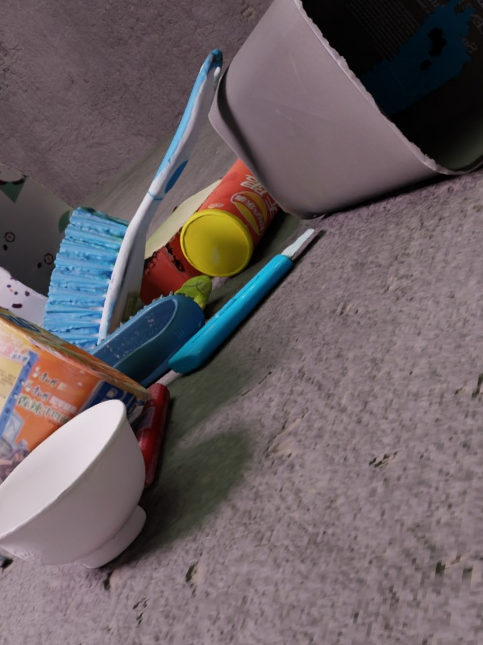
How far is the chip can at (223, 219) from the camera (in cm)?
95.2
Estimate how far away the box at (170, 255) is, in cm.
100.9
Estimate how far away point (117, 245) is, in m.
0.787
